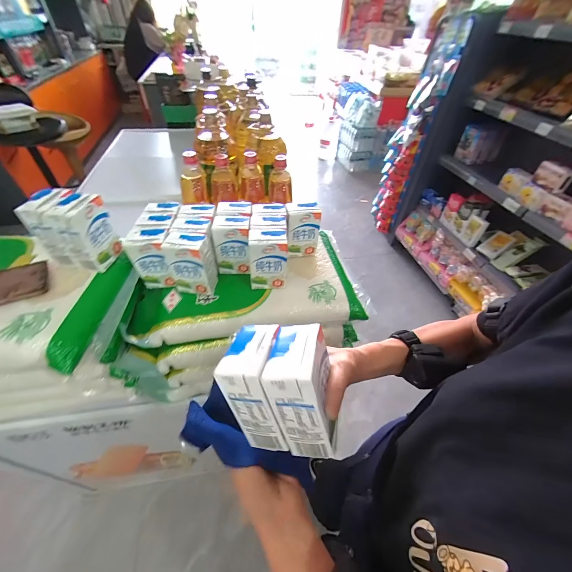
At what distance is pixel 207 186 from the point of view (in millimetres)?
957

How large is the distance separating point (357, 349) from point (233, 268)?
0.304 m

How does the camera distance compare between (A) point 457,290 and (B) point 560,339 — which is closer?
(B) point 560,339

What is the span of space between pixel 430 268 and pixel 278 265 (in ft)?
5.670

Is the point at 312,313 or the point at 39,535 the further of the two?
the point at 39,535

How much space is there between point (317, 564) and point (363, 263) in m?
2.096

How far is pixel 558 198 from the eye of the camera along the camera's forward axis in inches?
47.04

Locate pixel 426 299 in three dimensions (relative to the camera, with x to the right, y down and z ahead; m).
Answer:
(1.010, 0.100, 1.961)

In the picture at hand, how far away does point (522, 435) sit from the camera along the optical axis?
0.584 feet

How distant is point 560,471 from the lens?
0.155 metres

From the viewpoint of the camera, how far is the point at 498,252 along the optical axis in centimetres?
156.2

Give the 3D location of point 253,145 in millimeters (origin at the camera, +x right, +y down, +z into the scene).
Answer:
(-125, -537, 1044)

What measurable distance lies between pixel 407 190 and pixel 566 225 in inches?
43.02

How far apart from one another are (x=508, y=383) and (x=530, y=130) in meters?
1.660

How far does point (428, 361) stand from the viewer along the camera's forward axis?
12.05 inches

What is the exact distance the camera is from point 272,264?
47.8cm

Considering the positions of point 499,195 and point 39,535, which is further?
point 499,195

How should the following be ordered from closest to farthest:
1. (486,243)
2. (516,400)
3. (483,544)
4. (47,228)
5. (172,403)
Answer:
(483,544) → (516,400) → (47,228) → (172,403) → (486,243)

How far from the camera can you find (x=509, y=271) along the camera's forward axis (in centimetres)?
150.3

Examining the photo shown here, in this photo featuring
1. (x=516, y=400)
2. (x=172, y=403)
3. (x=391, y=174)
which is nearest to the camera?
(x=516, y=400)

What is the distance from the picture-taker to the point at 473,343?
348mm

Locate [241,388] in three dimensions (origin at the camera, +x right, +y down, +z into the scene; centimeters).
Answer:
(-3.6, 8.4, 22.4)

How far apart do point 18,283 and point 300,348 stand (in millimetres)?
468
